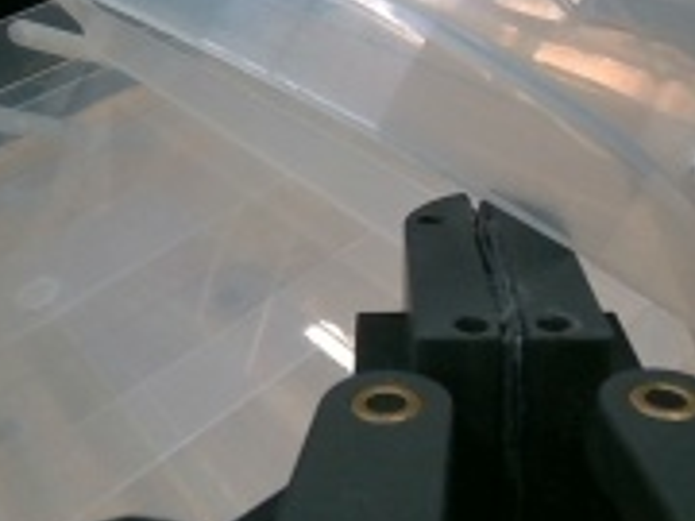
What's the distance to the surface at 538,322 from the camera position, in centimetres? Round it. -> Around 8 centimetres.
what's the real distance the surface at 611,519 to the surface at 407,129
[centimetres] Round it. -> Around 5 centimetres.
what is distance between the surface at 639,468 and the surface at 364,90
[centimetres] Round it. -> Around 6 centimetres.
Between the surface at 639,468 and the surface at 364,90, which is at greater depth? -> The surface at 364,90.
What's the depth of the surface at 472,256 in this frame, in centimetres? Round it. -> Around 10 centimetres.
